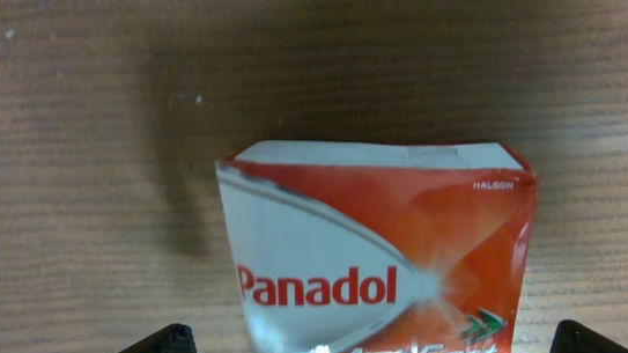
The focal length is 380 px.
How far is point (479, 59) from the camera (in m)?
0.103
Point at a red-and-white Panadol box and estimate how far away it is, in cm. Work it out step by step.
Location: (378, 229)
Edges: (237, 278), (521, 278)
Span in the image = 521 - 237 = 284 px
Actual span ≈ 6.3 cm
Distance from the camera = focal length · actual span / span in the image = 380 · 6.3 / 284 = 8.4 cm
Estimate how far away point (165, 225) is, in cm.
11.5
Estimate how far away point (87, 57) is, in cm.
10.1
